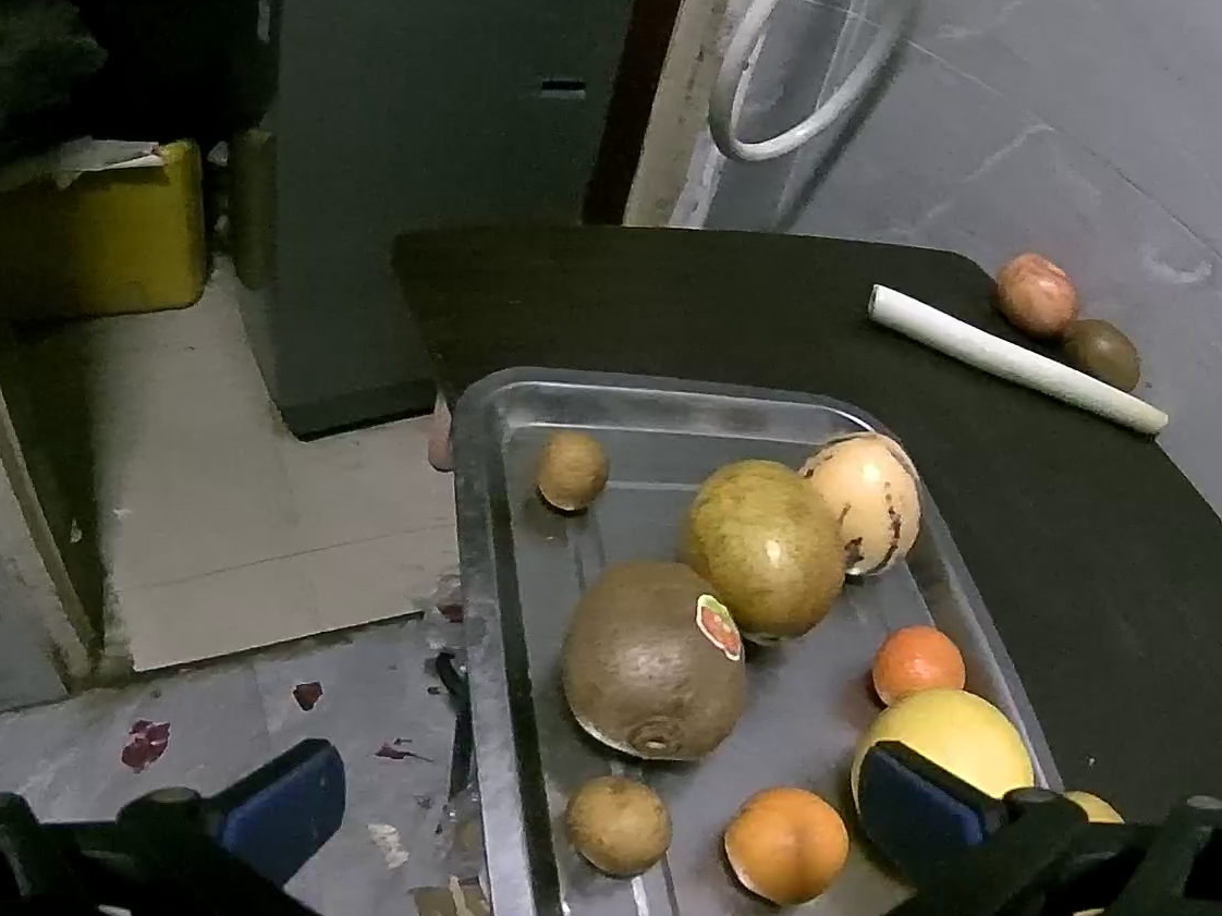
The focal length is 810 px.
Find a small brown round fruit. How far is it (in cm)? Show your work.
Location: (615, 821)
Endpoints: (584, 858), (652, 790)
Apparent size = sqrt((652 - 584)**2 + (858 - 790)**2) = 96 px
True size ~ 2.6 cm
Distance = focal length * true size / apparent size = 810 * 2.6 / 96 = 21.9 cm
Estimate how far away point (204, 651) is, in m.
1.018
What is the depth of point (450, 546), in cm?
123.6
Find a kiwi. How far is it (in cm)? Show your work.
Location: (651, 649)
Endpoints: (654, 562), (654, 758)
Apparent size = 758 - 562 = 196 px
True size ~ 5.8 cm
Distance = focal length * true size / apparent size = 810 * 5.8 / 196 = 24.0 cm
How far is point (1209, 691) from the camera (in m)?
0.329
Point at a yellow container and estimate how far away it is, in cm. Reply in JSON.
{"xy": [119, 241], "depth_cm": 125.8}
